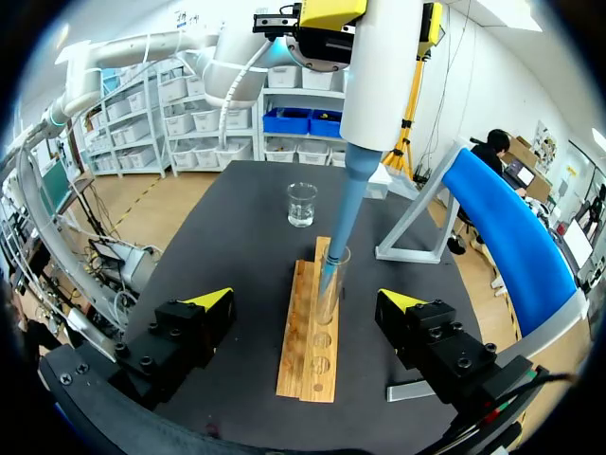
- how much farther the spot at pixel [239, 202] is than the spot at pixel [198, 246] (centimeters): 12.5
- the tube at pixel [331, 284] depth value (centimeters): 15.5
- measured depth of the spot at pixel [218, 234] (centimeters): 42.4
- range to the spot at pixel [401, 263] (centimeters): 39.0
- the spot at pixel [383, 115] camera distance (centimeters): 6.3
